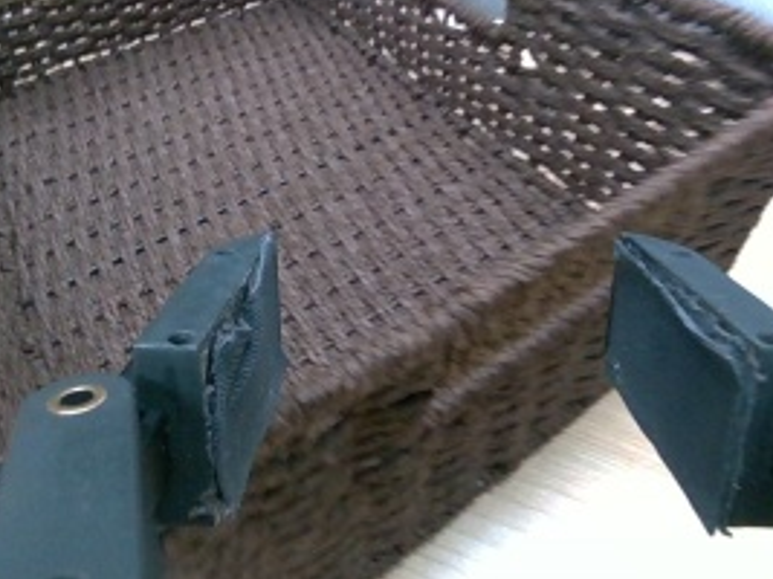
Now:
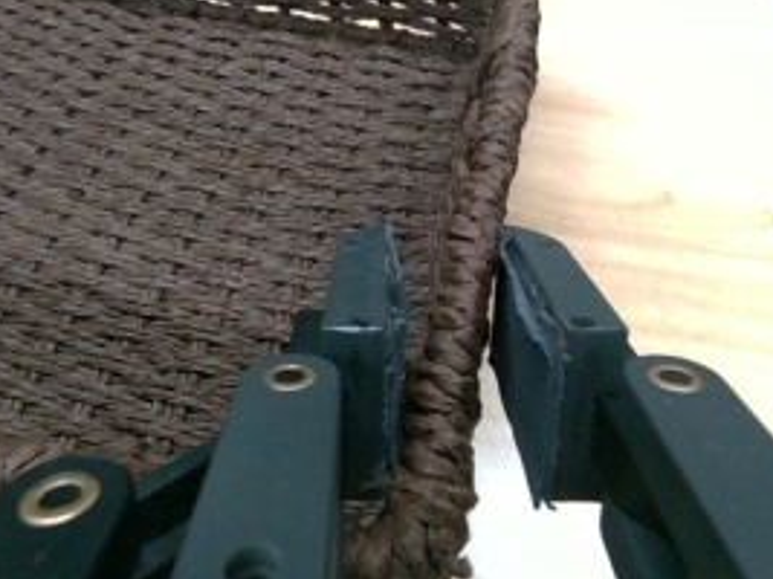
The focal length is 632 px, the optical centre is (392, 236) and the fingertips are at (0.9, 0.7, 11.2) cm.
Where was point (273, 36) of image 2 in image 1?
[507, 179]
